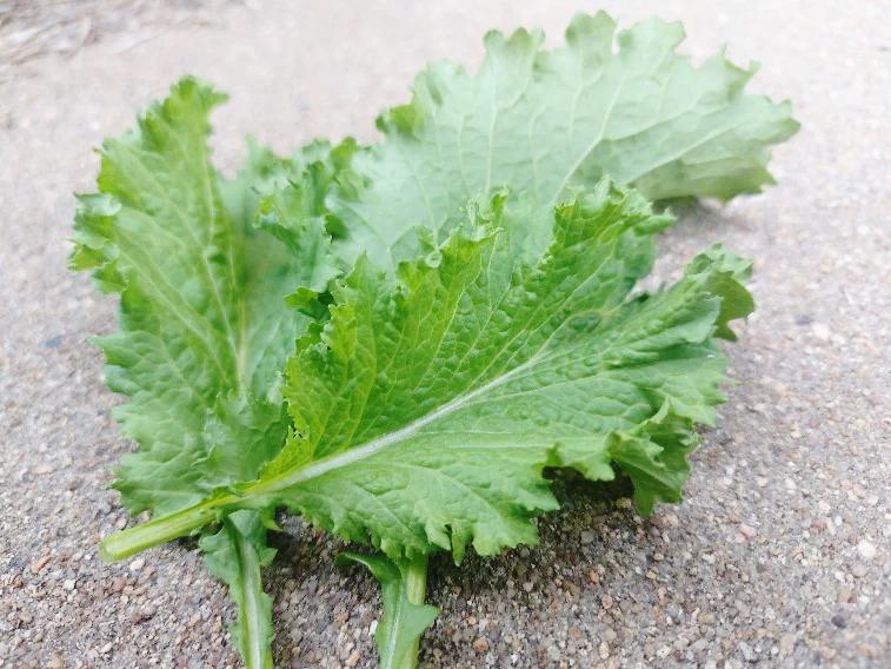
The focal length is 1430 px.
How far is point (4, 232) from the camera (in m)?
0.547
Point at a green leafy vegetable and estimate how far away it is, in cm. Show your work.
Location: (496, 383)
Endpoints: (110, 548), (745, 275)
Apparent size = √((745 - 110)² + (548 - 275)²) = 691 px
Real size ≈ 19.7 cm
Depth = focal length × real size / apparent size = 1430 × 19.7 / 691 = 40.8 cm
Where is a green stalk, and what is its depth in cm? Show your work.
Location: (163, 529)
Endpoints: (99, 555), (238, 498)
Apparent size = √((238 - 99)² + (555 - 498)²) = 150 px
Real size ≈ 4.4 cm
Depth = focal length × real size / apparent size = 1430 × 4.4 / 150 = 41.9 cm
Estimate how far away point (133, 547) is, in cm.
41.5
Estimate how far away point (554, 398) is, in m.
0.412
